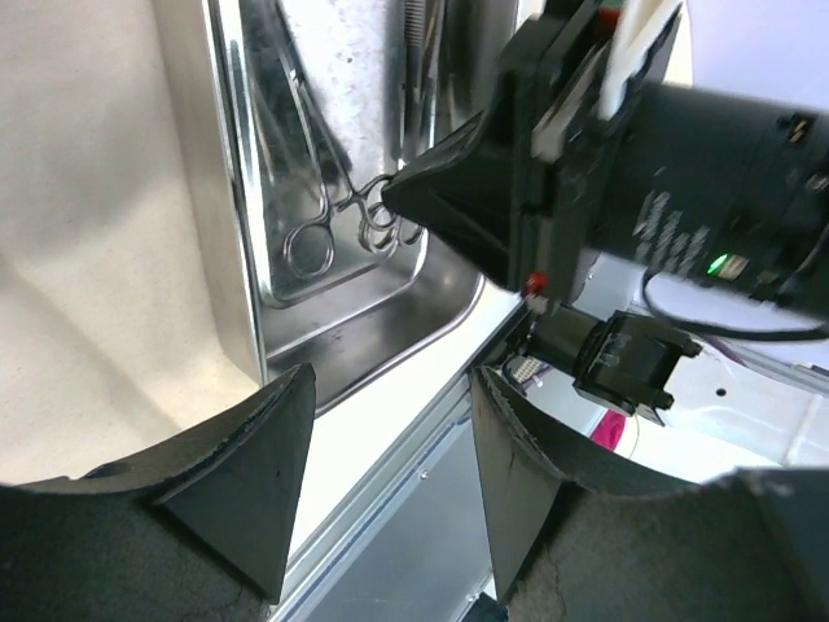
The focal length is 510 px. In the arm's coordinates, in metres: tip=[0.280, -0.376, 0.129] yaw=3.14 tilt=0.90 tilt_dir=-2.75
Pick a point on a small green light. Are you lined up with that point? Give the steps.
Small green light: pixel (716, 263)
Where the gripper would land if lowered vertically: (242, 287)
Error right in the image ≈ 0.075 m
Error up in the image ≈ 0.027 m
Image right, in the arm's axes = (cos(yaw), sin(yaw)) = (cos(3.14), sin(3.14)) = (-1.000, 0.002)
Image up, in the arm's axes = (-sin(yaw), cos(yaw)) = (-0.002, -1.000)
Move = error right * image right + error up * image up = 0.075 * (-1.000, 0.002) + 0.027 * (-0.002, -1.000) = (-0.075, -0.027) m
New position = tip + move = (0.280, -0.376) + (-0.075, -0.027) = (0.205, -0.403) m
Length of the move = sqrt((-0.075)^2 + (-0.027)^2) = 0.080 m
Lined up (within 0.02 m)? 0.080 >= 0.02, so no
